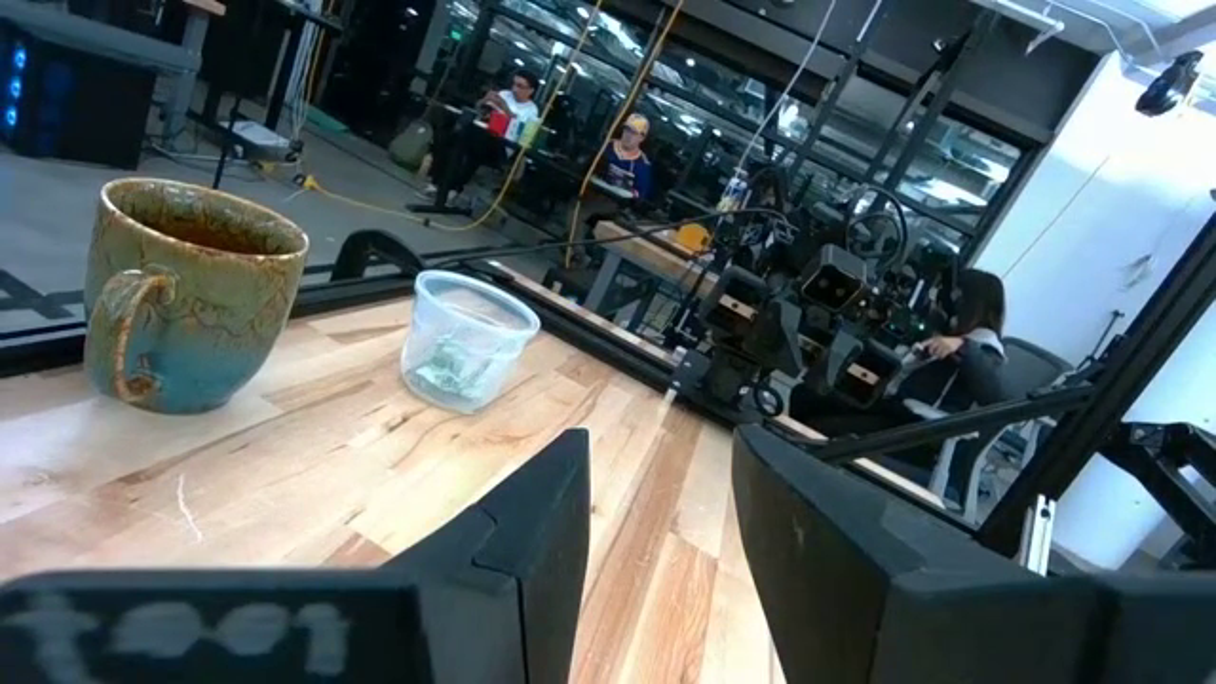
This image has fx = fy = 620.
The mug — depth? Reply in plain English. -> Estimated at 303 mm.
I'm curious how wide the cup is. Reply in plain English. -> Just about 92 mm.
How long would the mug be if I held it up to a ruler? Reply in plain English. -> It's 138 mm long.
